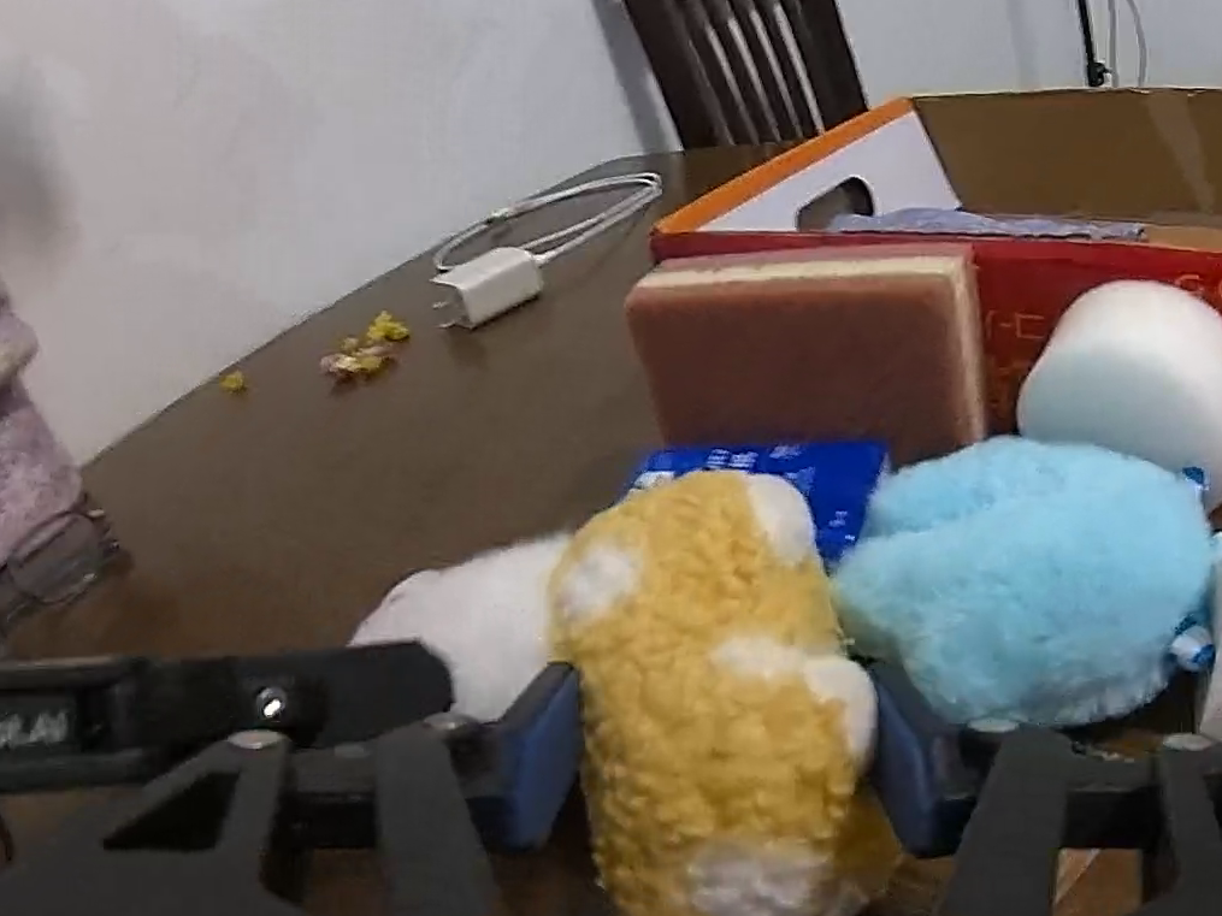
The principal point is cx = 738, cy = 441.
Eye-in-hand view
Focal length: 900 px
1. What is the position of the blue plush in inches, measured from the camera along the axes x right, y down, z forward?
[2.4, 0.8, 6.6]
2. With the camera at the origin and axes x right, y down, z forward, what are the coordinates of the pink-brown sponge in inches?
[0.4, -1.4, 9.7]
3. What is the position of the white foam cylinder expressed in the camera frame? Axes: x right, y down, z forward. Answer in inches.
[3.9, -0.9, 7.5]
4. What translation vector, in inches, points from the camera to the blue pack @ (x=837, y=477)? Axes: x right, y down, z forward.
[1.2, 0.0, 9.2]
